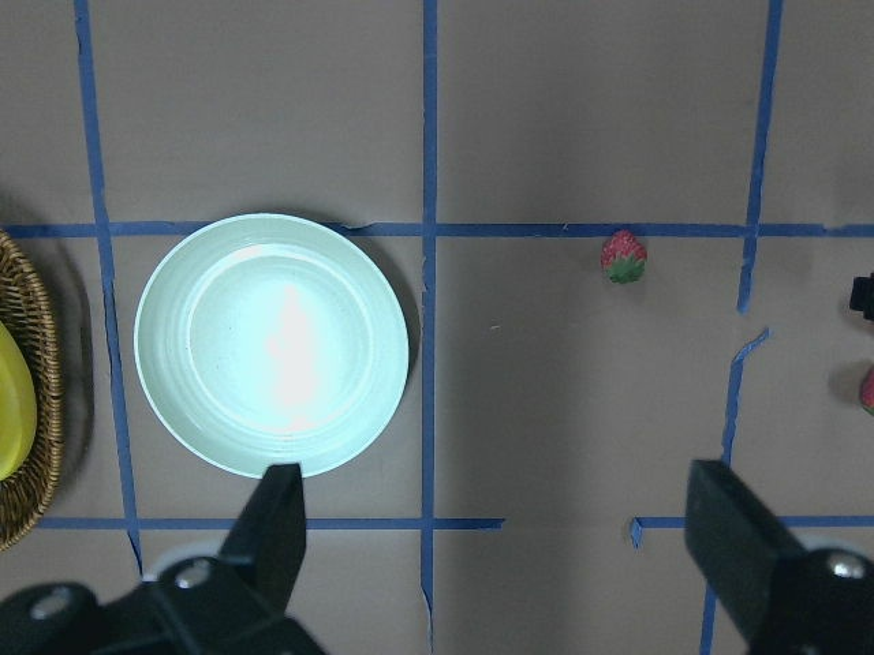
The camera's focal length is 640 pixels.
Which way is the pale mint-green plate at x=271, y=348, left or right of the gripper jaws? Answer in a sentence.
For the pale mint-green plate at x=271, y=348, it's left.

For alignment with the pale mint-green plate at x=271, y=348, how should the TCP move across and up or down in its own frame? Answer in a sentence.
Move 14.9 cm to the left and 4.4 cm down.

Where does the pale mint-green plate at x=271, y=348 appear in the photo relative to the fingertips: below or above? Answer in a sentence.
In the photo, the pale mint-green plate at x=271, y=348 is above the fingertips.

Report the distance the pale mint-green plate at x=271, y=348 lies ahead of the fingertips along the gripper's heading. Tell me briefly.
30.8 cm along the approach axis.

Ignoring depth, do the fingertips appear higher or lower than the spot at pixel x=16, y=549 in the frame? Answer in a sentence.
In the frame, the fingertips appear higher than the spot at pixel x=16, y=549.

